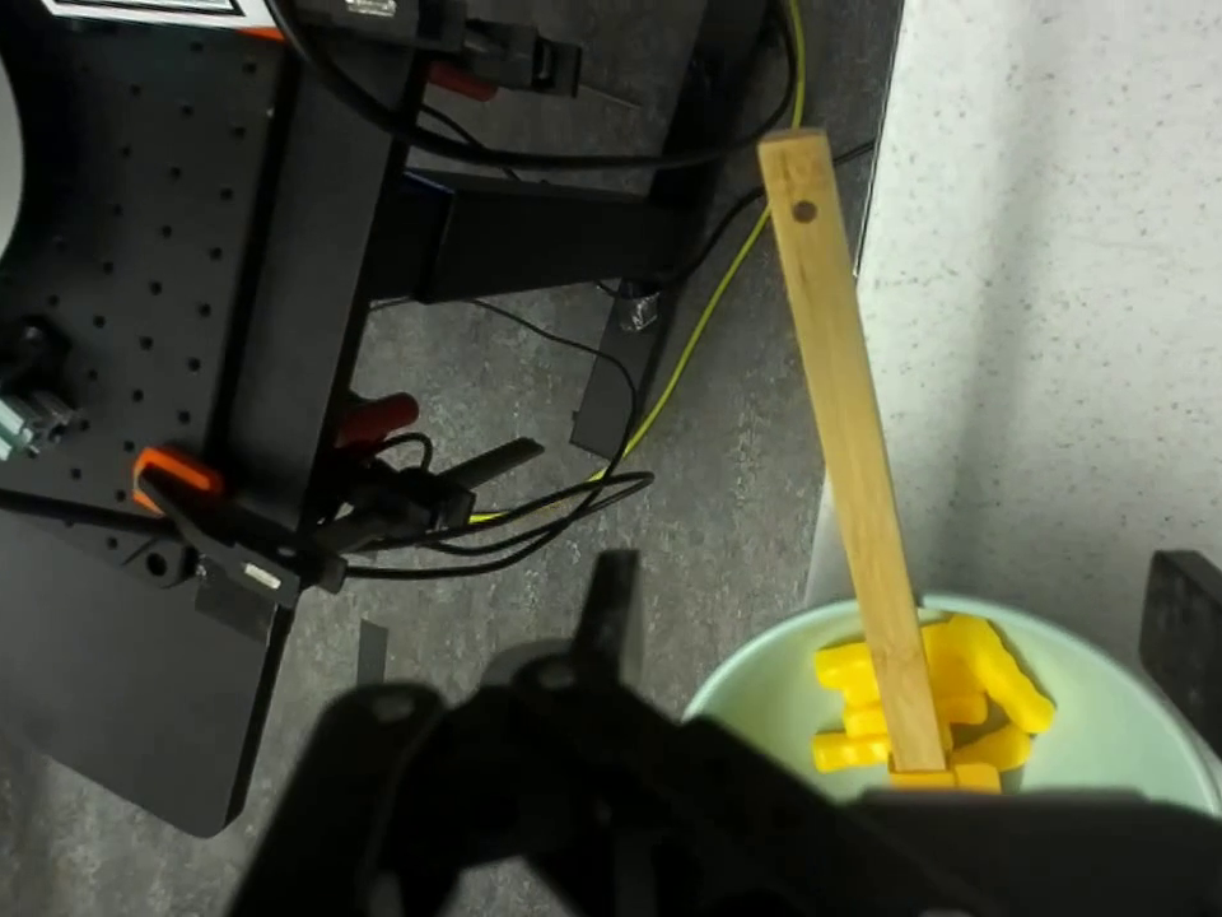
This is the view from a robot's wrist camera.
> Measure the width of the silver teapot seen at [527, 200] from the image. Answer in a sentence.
No silver teapot in view, so I can't say.
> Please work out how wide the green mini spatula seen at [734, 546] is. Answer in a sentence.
I can't find the green mini spatula in this picture.
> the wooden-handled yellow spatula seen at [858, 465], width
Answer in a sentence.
The real width of the wooden-handled yellow spatula seen at [858, 465] is roughly 1.6 cm.
